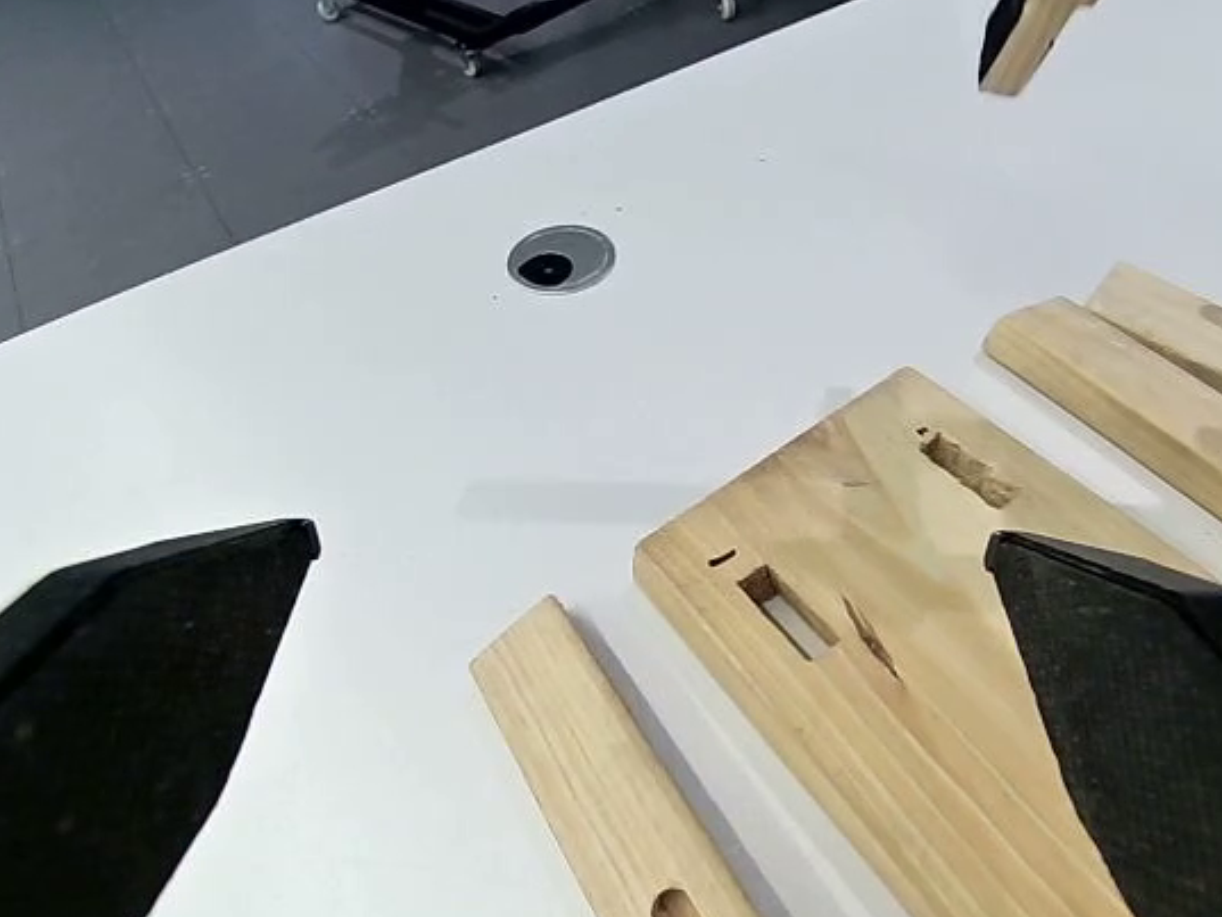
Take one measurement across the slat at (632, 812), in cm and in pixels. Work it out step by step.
Physical size ≈ 3.4 cm
Edges: (568, 854), (675, 786)
Apparent size = √((675 - 568)² + (854 - 786)²) = 127 px
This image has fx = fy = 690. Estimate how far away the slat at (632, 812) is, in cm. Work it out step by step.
Depth = focal length · physical size / apparent size = 690 · 3.4 / 127 = 18.5 cm
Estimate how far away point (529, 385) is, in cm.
32.6
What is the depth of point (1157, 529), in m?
0.258
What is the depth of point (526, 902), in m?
0.203
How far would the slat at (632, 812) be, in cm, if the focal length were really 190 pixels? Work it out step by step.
Depth = focal length · physical size / apparent size = 190 · 3.4 / 127 = 5.1 cm
